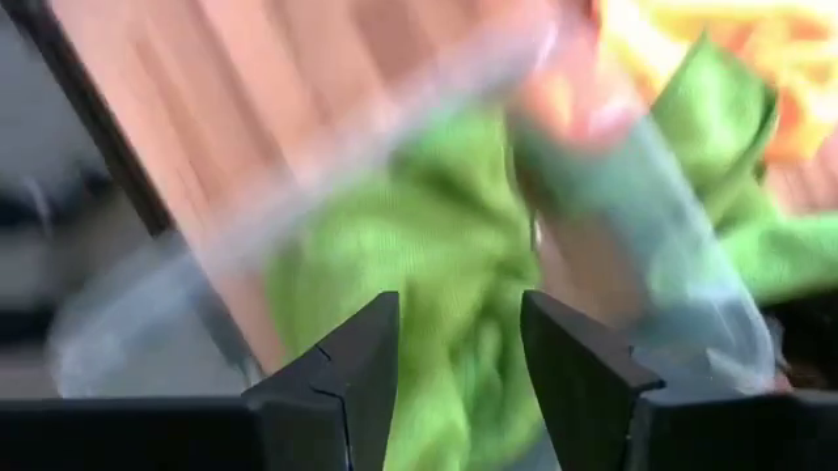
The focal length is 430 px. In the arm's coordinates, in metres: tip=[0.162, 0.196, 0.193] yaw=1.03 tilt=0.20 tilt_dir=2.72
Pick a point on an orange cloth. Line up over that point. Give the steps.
Orange cloth: at (778, 33)
Going straight down, the gripper lands at: (448, 216)
Error right in the picture ≈ 0.214 m
Error up in the picture ≈ 0.124 m
Picture right, in the arm's axes = (cos(yaw), sin(yaw)) = (cos(1.03), sin(1.03)) = (0.515, 0.857)
Picture up, in the arm's axes = (-sin(yaw), cos(yaw)) = (-0.857, 0.515)
Move = error right × picture right + error up × picture up = 0.214 × (0.515, 0.857) + 0.124 × (-0.857, 0.515) = (0.004, 0.247) m
Target = tip + move = (0.162, 0.196) + (0.004, 0.247) = (0.166, 0.443) m
Distance to move = √(0.004² + 0.247²) = 0.247 m
Lined up to begin with (within 0.02 m)? 0.247 ≥ 0.02, so no
